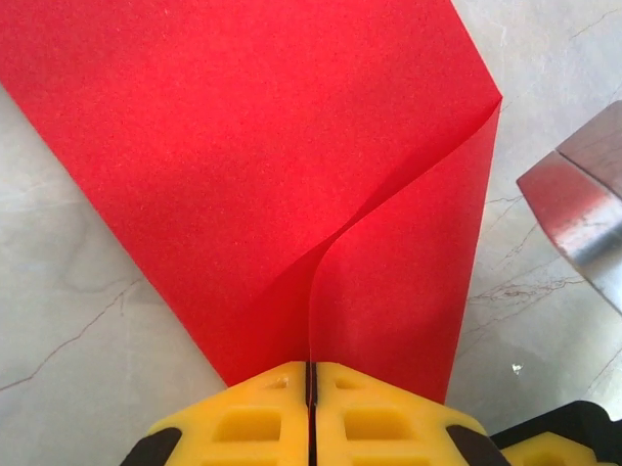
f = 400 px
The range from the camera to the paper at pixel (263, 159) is 90 mm.
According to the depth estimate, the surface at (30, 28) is 71 mm from the camera.
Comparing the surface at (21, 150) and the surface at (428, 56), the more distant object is the surface at (428, 56).
